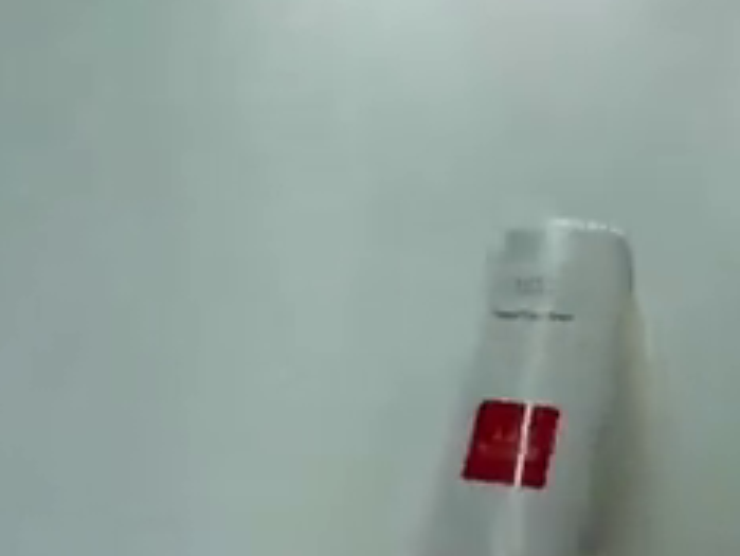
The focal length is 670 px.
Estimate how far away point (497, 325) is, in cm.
12.8
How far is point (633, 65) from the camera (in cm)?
20.0
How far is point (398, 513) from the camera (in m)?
0.14
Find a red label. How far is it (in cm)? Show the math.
Location: (512, 440)
Opposite edges: (471, 438), (550, 450)
Size in the image = √((550 − 471)² + (450 − 438)²) = 80 px
Real size ≈ 1.4 cm
Depth = focal length × real size / size in the image = 670 × 1.4 / 80 = 11.7 cm
